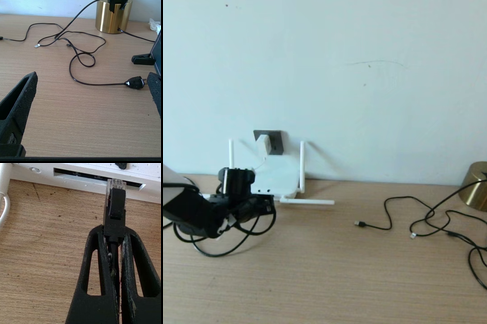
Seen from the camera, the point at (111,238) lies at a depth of 11.3 cm.
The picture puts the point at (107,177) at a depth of 13.9 cm.
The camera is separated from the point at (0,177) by 12.4 cm.
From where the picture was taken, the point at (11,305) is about 14.1 cm away.
